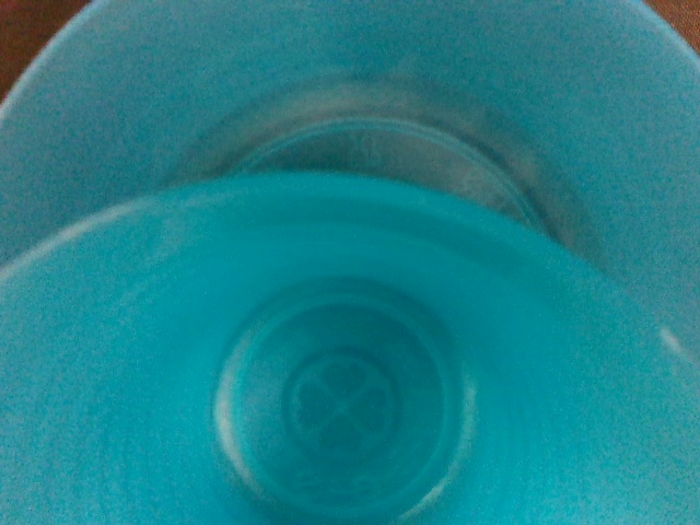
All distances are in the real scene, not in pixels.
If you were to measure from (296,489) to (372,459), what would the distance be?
0.65 inches

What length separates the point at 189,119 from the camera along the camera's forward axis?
123 millimetres

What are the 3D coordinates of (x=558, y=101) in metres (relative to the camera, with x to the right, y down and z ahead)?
(0.036, -0.028, 0.116)

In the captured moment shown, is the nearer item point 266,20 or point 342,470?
point 266,20

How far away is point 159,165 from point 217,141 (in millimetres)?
12

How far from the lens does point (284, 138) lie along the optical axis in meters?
0.134

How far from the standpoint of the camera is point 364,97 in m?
0.131

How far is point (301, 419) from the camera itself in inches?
5.34

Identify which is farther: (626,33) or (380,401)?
(380,401)

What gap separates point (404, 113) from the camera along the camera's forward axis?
5.22 inches

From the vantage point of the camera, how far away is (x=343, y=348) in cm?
13.5

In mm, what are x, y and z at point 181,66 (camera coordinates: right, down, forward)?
(-29, -33, 113)

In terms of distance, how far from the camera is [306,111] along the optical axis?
132 millimetres

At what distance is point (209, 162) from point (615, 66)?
74 millimetres

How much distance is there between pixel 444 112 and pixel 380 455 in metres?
0.070

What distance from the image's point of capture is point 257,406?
0.135 m

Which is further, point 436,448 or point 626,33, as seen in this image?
point 436,448

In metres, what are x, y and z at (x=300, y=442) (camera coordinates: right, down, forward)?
(-0.010, 0.036, 0.136)

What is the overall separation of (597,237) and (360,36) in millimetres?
58

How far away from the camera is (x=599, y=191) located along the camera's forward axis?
0.122 meters

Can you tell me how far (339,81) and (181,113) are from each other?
3.0 cm
